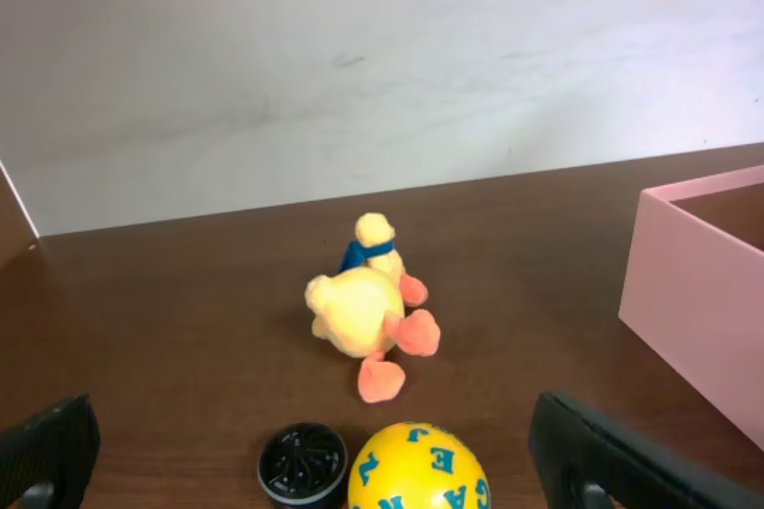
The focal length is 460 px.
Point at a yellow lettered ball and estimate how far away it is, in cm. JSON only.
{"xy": [418, 471], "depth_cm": 20.8}
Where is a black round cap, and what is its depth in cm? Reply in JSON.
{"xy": [303, 463], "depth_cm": 25.3}
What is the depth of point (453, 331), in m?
0.361
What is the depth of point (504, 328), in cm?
35.3
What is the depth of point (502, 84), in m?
0.544
